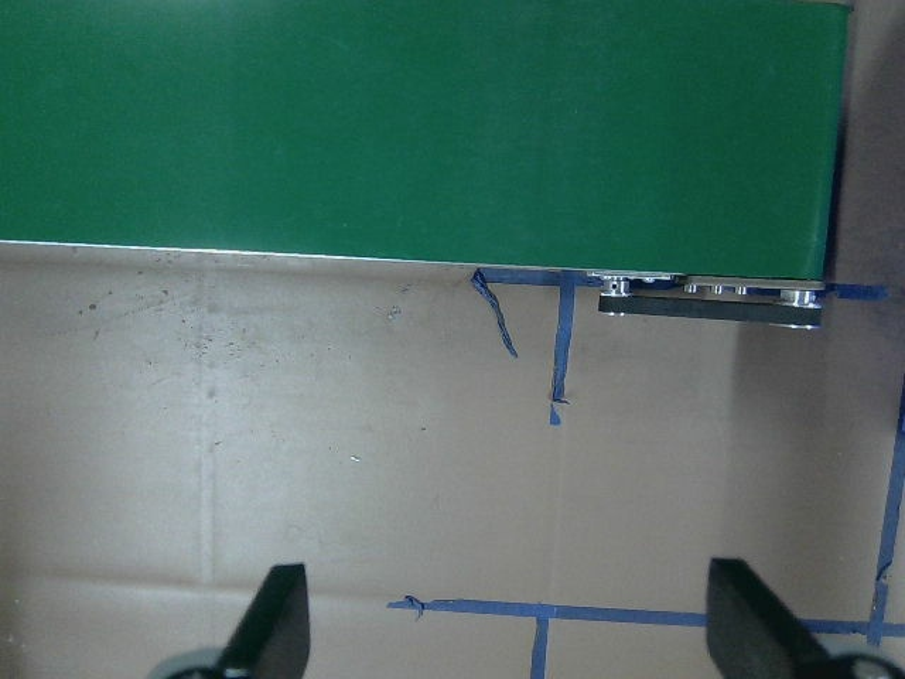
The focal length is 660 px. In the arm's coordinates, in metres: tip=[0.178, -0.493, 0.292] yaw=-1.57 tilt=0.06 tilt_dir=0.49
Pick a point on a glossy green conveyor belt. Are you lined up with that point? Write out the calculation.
Glossy green conveyor belt: at (639, 135)
Spot straight below the gripper: (487, 398)
Offset right in the image ≈ 0.087 m
Offset up in the image ≈ 0.158 m
Image right, in the arm's axes = (cos(yaw), sin(yaw)) = (cos(-1.57), sin(-1.57)) = (0.001, -1.000)
Image up, in the arm's axes = (-sin(yaw), cos(yaw)) = (1.000, 0.001)
Move = offset right × image right + offset up × image up = 0.087 × (0.001, -1.000) + 0.158 × (1.000, 0.001) = (0.158, -0.087) m
New position = tip + move = (0.178, -0.493) + (0.158, -0.087) = (0.336, -0.580) m
Distance to move = √(0.158² + (-0.087)²) = 0.180 m
Lined up (within 0.02 m)? 0.180 ≥ 0.02, so no
